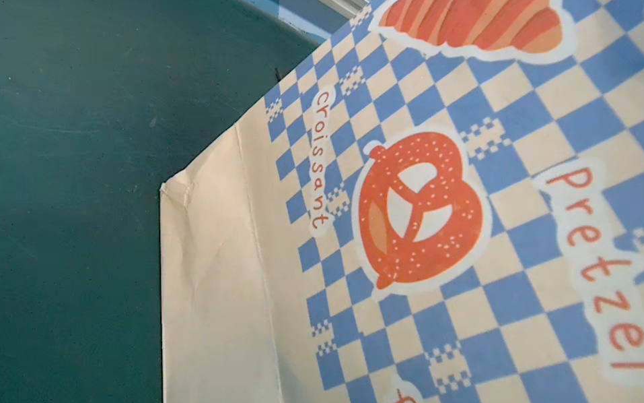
Prompt: Less than 20 centimetres between the lens and point (x=58, y=160)? Write 1 for yes and 0 for no.
Response: 0

Prompt: Now find how far point (x=88, y=248) is from point (x=58, y=160). Roughly is fine.
Response: Approximately 5 centimetres

Prompt: point (x=255, y=213) vs point (x=28, y=4), which is further away
Response: Point (x=28, y=4)

